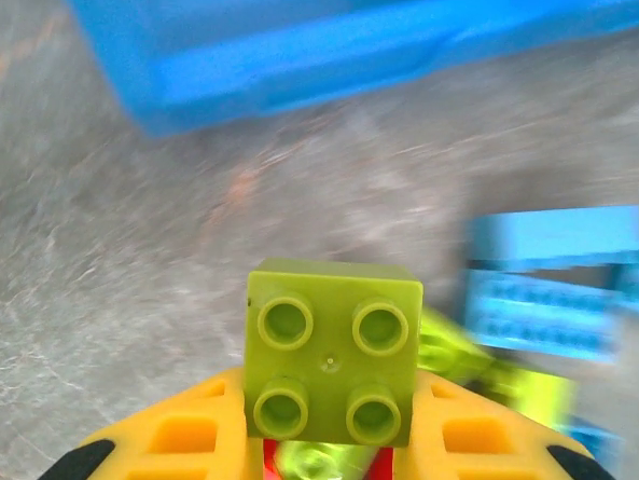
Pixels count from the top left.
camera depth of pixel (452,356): 0.18 m.
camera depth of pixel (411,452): 0.06 m.
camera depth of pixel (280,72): 0.14 m.
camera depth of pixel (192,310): 0.18 m.
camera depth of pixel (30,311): 0.17 m.
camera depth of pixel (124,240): 0.18 m.
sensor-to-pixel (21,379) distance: 0.17 m.
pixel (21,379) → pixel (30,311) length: 0.03 m.
